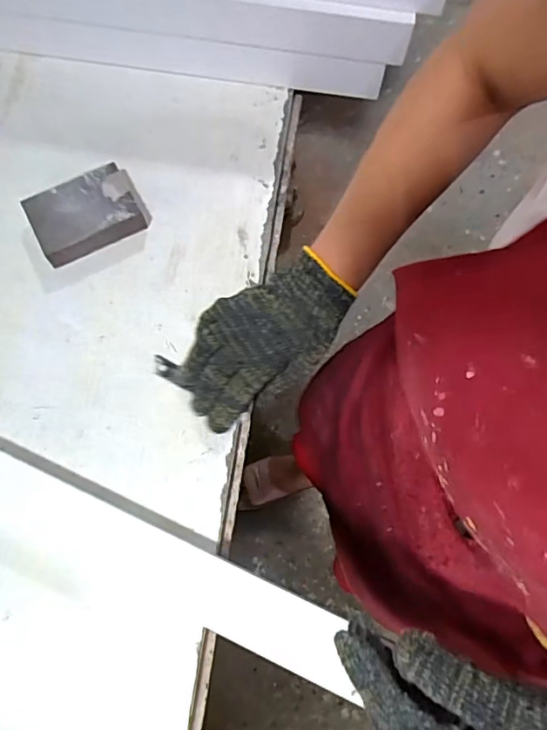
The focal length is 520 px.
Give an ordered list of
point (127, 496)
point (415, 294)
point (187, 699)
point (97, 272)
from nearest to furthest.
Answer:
point (415, 294) → point (187, 699) → point (127, 496) → point (97, 272)

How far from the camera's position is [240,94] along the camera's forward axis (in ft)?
1.90

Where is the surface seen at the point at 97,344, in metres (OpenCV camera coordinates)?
(-0.163, -0.019, 0.476)

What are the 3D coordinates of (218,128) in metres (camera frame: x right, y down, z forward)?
(-0.060, -0.258, 0.563)

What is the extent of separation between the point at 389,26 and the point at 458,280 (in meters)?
0.37

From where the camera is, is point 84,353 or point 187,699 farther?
point 84,353

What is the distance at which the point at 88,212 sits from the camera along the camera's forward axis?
0.49 metres

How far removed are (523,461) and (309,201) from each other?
144.7 cm

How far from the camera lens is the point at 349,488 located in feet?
1.88

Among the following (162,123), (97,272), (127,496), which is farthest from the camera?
(162,123)

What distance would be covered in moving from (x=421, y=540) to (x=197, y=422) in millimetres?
205

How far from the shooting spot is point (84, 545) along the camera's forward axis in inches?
15.90

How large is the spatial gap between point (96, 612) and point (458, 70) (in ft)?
1.51

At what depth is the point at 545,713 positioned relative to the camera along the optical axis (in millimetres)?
251

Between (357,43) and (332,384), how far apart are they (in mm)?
363

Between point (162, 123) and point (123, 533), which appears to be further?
point (162, 123)

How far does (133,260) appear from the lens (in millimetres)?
502

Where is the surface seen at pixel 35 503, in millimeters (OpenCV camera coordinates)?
(-191, 110, 412)

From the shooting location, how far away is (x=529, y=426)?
0.18 meters

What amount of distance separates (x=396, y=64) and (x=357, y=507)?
463mm

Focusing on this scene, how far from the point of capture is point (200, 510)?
1.397 feet

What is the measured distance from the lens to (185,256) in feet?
1.66

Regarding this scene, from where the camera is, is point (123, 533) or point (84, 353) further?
point (84, 353)
